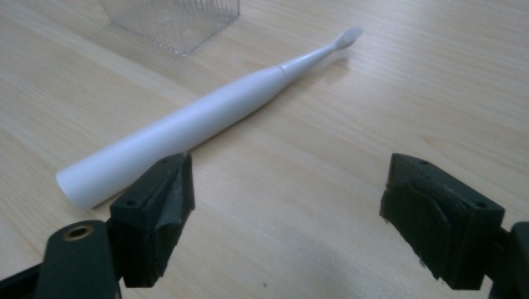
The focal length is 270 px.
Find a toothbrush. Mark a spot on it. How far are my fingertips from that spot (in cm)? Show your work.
Where the fingertips would meet: at (285, 165), depth ≈ 11.2 cm
Toothbrush: at (92, 180), depth ≈ 14.7 cm
Forward = object depth − fingertip depth = 14.7 − 11.2 = 3.5 cm
Right of the fingertips ≈ -10.2 cm
Down from the fingertips ≈ 1.0 cm
Total distance = √(forward² + right² + down²) = √(3.5² + (-10.2)² + 1.0²) = 10.8 cm
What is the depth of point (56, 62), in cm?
22.3
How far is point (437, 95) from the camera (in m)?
0.205
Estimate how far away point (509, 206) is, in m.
0.156
